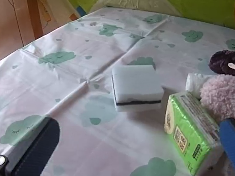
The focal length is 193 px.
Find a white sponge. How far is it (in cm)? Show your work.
Position in the image: (136, 83)
Opposite edges: (111, 86), (160, 82)
Span in the image = √((160 − 111)² + (86 − 82)²) = 49 px
True span ≈ 5.7 cm
Distance from the camera = focal length × true span ÷ span in the image = 193 × 5.7 ÷ 49 = 22.5 cm
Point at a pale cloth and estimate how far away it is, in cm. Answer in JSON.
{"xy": [56, 101], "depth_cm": 23.5}
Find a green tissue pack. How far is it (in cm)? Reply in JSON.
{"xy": [191, 135], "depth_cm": 15.0}
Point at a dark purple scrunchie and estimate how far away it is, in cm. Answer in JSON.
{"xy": [223, 61], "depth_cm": 27.3}
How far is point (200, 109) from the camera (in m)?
0.16
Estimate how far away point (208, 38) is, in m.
0.40
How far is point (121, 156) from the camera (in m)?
0.17
